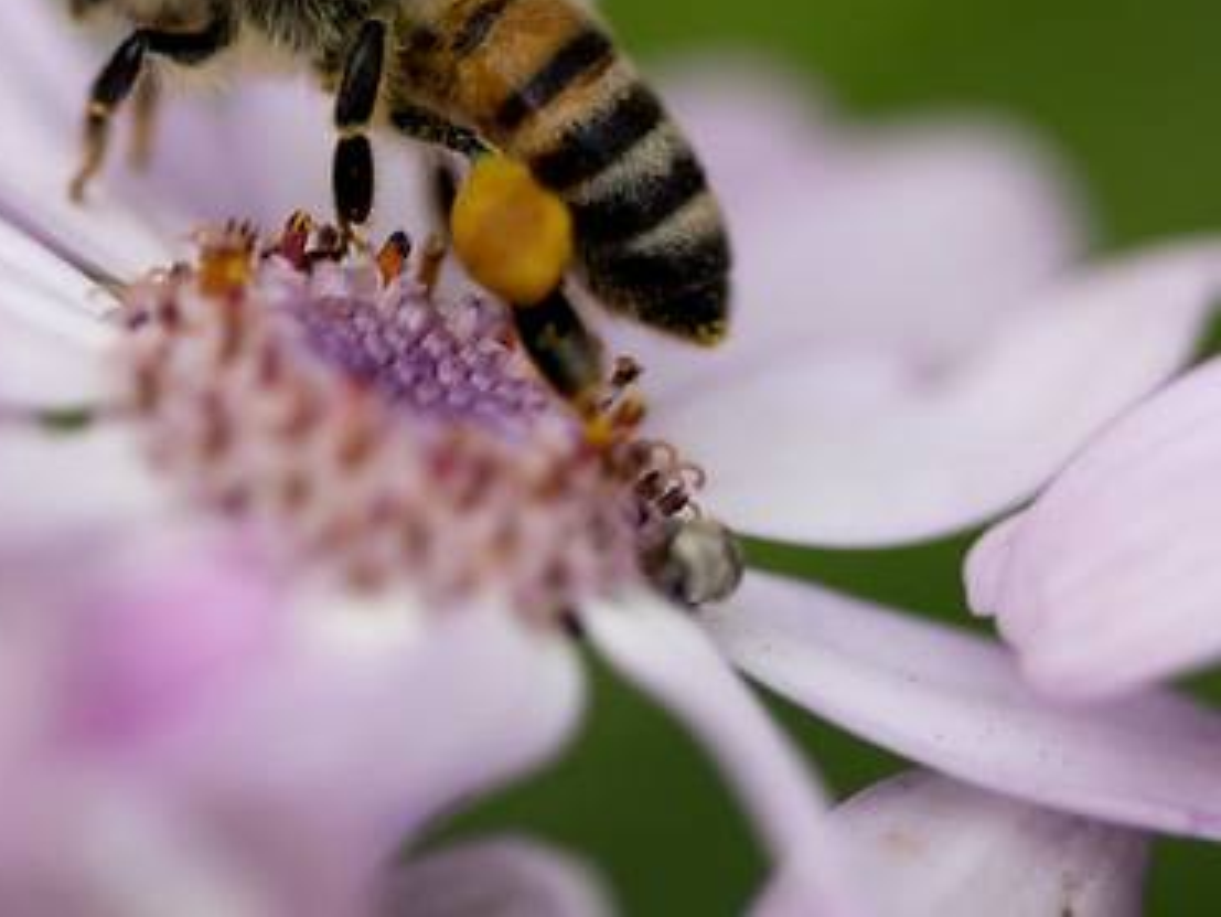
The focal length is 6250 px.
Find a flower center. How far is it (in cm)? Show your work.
Location: (402, 435)
Opposite edges: (124, 309), (732, 580)
Span in the image = √((732 - 124)² + (580 - 309)²) = 666 px
True span ≈ 1.0 cm
Distance from the camera = focal length · true span / span in the image = 6250 · 1.0 / 666 = 9.4 cm
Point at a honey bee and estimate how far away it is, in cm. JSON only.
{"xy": [411, 34], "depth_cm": 11.1}
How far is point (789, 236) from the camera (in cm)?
13.3
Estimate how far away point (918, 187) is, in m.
0.139
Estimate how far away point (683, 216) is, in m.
0.107
